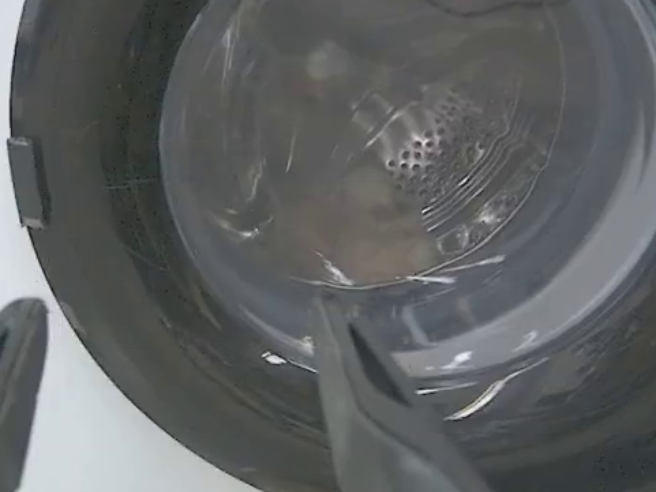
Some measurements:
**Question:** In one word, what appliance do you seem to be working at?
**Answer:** Washer

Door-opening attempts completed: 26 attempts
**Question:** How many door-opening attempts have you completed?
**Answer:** 26 attempts

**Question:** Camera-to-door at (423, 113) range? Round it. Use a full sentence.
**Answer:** Relative to the camera, the door at (423, 113) sits at a depth of 19 inches.

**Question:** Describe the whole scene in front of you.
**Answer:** A round, clear glass or plastic bowl-like window sits inside a wide dark ring, with a pale surface around it, much like the door of a front-loading washing machine. Through the clear part, some metal with rows of small holes can be seen. Two grey gripper fingers reach in from the lower part of the view, one at the left edge and one near the middle.

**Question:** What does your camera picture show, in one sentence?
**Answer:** It shows grey gripper fingers close to a round, see-through window with a dark rim, which looks like a washing machine door.

